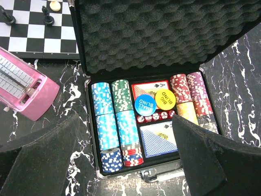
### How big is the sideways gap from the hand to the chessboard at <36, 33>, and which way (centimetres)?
The left-right offset of the chessboard at <36, 33> with respect to the end effector is 21 cm left.

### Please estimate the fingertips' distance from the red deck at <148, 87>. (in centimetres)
The gap from the gripper tips to the red deck at <148, 87> is around 24 cm.

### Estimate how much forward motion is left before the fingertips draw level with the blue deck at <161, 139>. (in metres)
In the pointing direction, the distance still to close between the jaws and the blue deck at <161, 139> is 0.07 m.

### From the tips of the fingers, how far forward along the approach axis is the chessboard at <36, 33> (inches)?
Moving straight along its axis, the tool tip reaches the level of the chessboard at <36, 33> after 11 in.

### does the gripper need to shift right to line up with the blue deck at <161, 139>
yes

